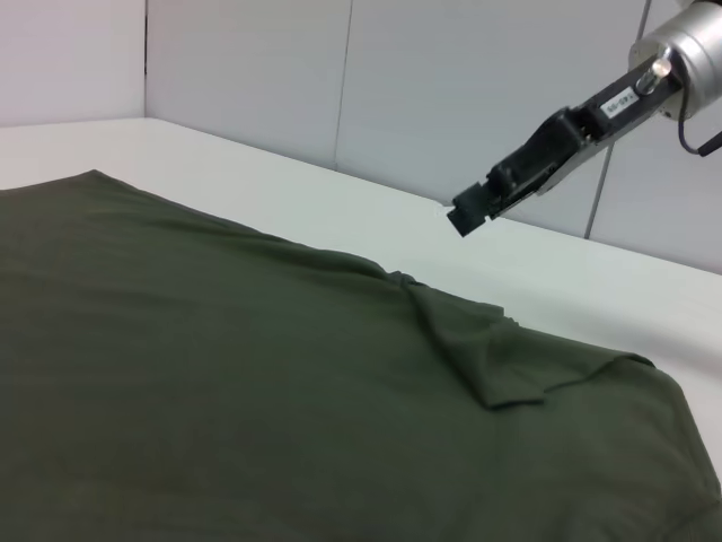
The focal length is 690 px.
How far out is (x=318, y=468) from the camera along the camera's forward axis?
373 mm

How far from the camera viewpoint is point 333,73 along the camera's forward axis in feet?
3.203

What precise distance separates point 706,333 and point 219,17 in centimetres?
79.8

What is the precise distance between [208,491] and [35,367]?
15.9cm

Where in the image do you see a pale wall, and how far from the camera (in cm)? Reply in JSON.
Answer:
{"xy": [452, 79], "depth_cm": 89.3}

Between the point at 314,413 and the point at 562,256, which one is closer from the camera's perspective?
the point at 314,413

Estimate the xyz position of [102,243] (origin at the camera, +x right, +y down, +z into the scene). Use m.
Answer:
(-0.230, -0.029, 0.632)

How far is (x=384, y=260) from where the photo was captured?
27.23 inches

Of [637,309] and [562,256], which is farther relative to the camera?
[562,256]

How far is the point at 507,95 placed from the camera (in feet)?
2.837

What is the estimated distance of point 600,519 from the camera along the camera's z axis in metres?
0.362

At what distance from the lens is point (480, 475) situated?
38.4cm

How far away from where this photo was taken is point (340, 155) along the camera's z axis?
100.9cm

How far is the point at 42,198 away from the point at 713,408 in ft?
2.124

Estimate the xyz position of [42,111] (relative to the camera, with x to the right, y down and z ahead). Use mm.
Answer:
(-452, -239, 1008)

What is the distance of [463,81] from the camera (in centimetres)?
88.7

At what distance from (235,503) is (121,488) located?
5.6 centimetres

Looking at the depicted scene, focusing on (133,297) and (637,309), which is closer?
(133,297)
